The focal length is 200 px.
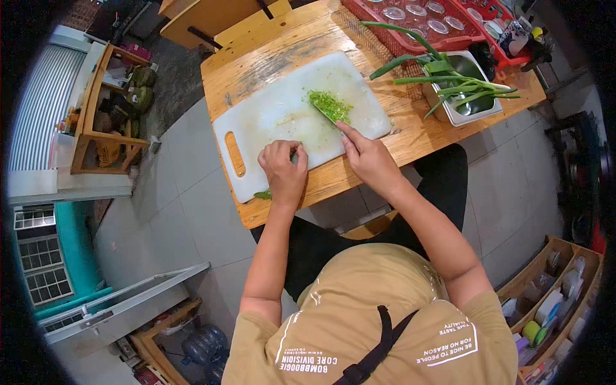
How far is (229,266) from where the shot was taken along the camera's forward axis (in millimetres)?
1252

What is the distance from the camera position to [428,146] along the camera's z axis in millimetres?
382

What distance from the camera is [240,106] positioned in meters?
0.469

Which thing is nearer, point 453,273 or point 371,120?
point 453,273

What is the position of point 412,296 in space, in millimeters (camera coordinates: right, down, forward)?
(164, 171, 259)

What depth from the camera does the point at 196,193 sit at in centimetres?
126.3

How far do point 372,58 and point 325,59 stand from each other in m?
0.120

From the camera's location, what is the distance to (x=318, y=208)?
107.0 centimetres

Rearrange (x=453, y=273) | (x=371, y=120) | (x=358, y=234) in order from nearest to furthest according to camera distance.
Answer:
(x=453, y=273) < (x=371, y=120) < (x=358, y=234)

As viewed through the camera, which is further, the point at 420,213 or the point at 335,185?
the point at 335,185

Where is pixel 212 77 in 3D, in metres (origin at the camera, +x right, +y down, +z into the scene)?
(-0.317, -0.363, 0.492)

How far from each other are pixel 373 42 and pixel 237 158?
0.479 meters

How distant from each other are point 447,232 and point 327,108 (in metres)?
0.344

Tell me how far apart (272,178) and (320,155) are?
0.115m

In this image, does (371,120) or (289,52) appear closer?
(371,120)

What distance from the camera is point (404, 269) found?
0.315m

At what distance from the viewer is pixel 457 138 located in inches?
14.35

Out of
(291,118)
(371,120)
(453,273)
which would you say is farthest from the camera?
(291,118)

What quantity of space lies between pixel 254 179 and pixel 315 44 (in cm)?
40.1

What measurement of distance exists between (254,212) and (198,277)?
1.276 meters

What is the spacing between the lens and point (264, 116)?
44.9 centimetres

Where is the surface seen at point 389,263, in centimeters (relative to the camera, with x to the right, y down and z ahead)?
(14.5, 13.3, 33.3)

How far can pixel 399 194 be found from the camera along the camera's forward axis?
0.990 feet
